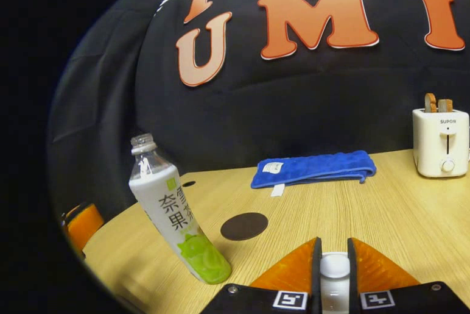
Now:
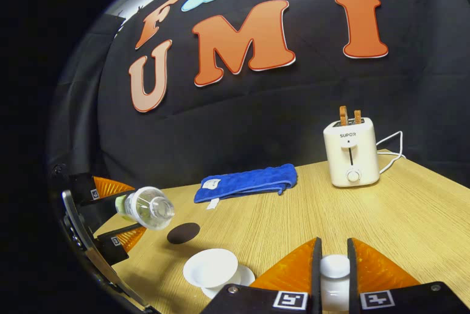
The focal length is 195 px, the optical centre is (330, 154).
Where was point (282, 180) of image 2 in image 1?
[363, 167]
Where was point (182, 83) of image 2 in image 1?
[245, 55]
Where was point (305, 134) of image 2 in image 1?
[381, 120]
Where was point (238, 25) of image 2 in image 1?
[313, 1]
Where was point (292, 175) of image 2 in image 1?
[371, 162]
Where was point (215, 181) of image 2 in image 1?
[277, 164]
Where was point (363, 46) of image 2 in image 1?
[442, 37]
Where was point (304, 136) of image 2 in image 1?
[379, 122]
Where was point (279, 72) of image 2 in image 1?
[359, 52]
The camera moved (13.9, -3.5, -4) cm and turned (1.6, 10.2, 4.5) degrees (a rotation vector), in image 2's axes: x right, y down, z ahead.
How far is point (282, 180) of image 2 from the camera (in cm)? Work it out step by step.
In image 1: (363, 167)
Lens distortion: too large to triangulate
Depth by eye ≈ 56.7 cm
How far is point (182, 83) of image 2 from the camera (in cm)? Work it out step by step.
In image 1: (245, 55)
Lens distortion: too large to triangulate
Depth by eye ≈ 52.1 cm
